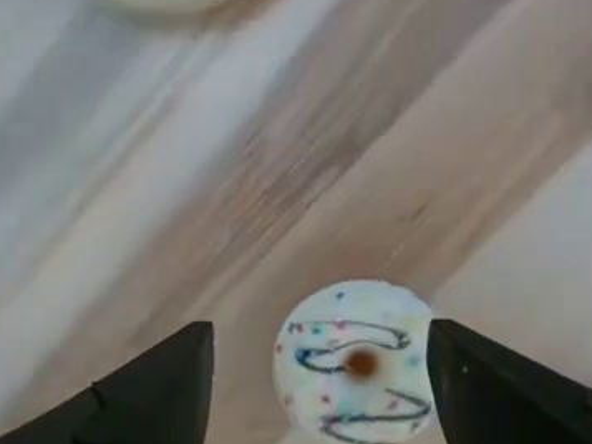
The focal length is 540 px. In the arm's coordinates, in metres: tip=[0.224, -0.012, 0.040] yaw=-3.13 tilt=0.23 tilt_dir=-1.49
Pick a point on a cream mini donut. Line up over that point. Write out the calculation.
Cream mini donut: pixel (355, 385)
Going straight down, the gripper lands at: (315, 307)
Offset right in the picture ≈ 0.010 m
Offset up in the picture ≈ -0.020 m
Picture right, in the arm's axes = (cos(yaw), sin(yaw)) = (cos(-3.13), sin(-3.13)) = (-1.000, -0.012)
Picture up, in the arm's axes = (-sin(yaw), cos(yaw)) = (0.012, -1.000)
Move = offset right × picture right + offset up × picture up = 0.010 × (-1.000, -0.012) + (-0.020) × (0.012, -1.000) = (-0.010, 0.020) m
Target = tip + move = (0.224, -0.012) + (-0.010, 0.020) = (0.214, 0.008) m
Length of the move = √((-0.010)² + 0.020²) = 0.022 m
Lined up to begin with (within 0.02 m)? 0.022 ≥ 0.02, so no
